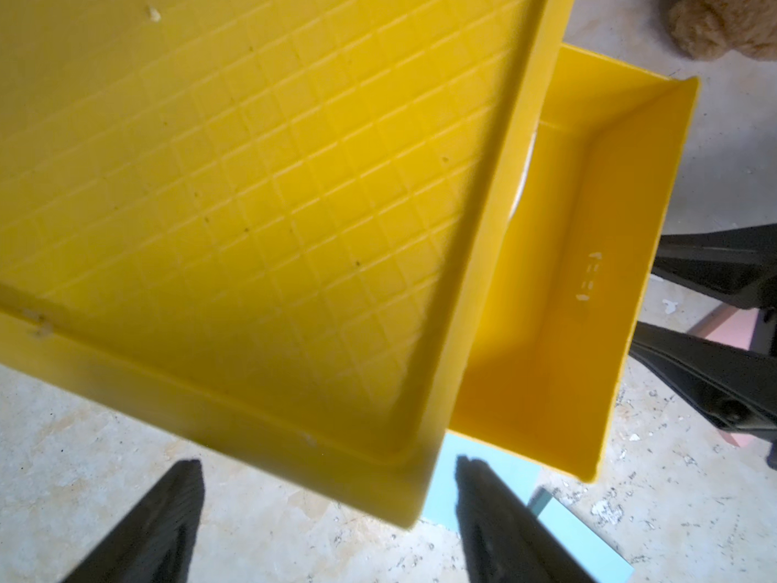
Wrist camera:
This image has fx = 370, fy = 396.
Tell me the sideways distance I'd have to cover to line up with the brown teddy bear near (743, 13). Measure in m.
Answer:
right 0.287 m
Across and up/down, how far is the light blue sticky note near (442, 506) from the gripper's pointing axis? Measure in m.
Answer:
right 0.085 m and down 0.198 m
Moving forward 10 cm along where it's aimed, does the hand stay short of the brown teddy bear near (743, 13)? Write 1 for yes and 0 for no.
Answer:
1
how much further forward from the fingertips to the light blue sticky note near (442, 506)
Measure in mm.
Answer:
117 mm
